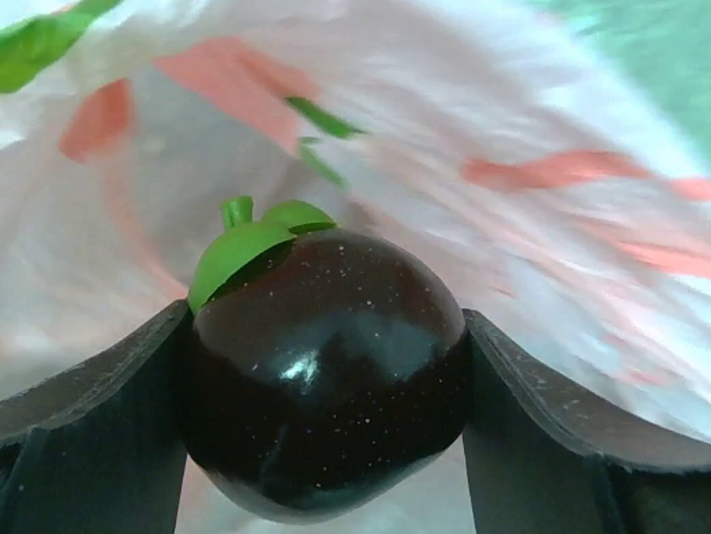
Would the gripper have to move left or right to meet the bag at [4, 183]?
The bag at [4, 183]? left.
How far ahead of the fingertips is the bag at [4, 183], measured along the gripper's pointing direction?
I'd say 8.6 cm.
